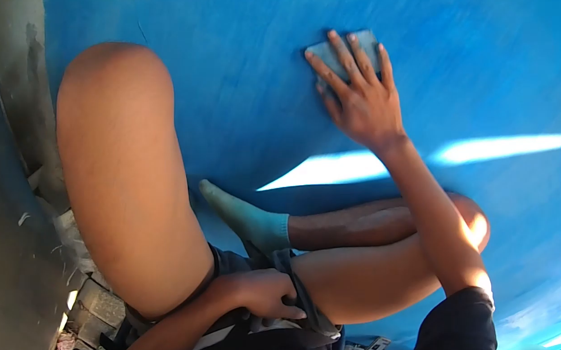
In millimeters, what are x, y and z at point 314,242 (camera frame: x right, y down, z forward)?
(64, 127, 505)

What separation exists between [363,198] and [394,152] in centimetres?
17.4

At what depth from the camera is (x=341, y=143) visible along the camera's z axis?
0.448 m

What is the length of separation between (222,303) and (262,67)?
340 mm

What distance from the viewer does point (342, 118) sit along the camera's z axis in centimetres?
37.8

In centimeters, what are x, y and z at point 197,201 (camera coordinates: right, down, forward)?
(-19.7, 6.1, 63.0)

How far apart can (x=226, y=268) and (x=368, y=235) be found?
242 mm

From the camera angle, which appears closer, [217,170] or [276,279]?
[276,279]

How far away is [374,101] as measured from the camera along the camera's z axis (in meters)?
0.349

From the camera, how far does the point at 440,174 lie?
1.337 feet

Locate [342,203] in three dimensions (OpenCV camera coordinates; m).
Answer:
(0.119, 0.056, 0.525)

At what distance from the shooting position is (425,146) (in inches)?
15.32

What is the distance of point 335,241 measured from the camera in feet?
1.583

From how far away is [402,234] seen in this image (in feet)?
1.301

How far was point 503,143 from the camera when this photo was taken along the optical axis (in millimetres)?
338

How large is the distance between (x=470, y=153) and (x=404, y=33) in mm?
218

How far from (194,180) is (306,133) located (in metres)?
0.294

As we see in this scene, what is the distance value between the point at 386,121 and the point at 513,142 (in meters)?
0.238

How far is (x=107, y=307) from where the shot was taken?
0.746m
